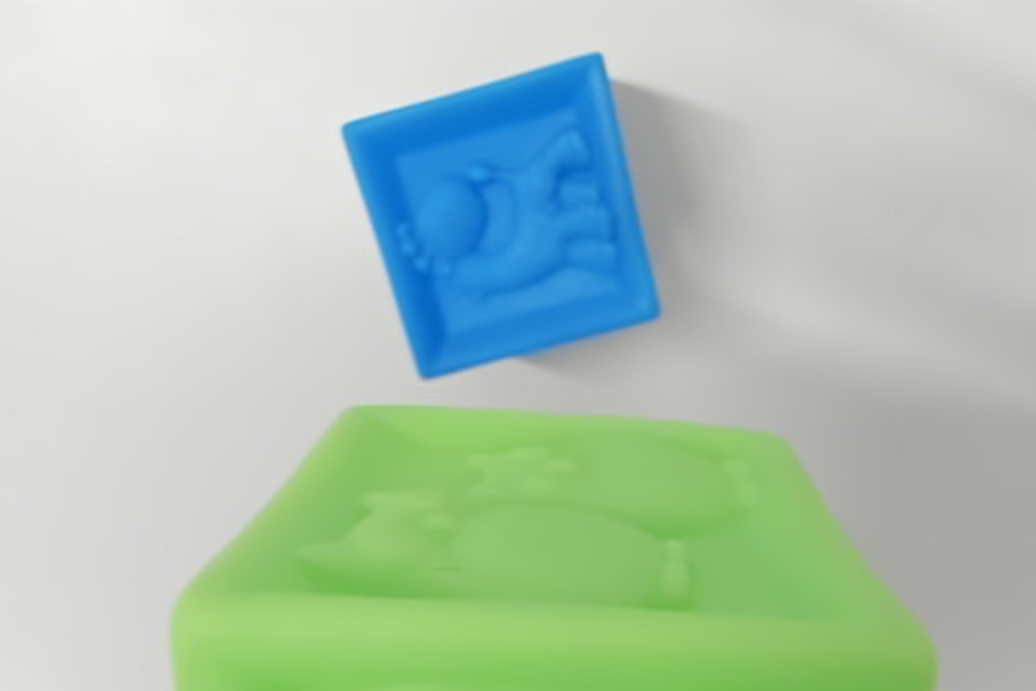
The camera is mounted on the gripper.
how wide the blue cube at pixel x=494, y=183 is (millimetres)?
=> About 53 millimetres.
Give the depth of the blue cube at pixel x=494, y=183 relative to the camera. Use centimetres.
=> It's about 19.2 centimetres away.
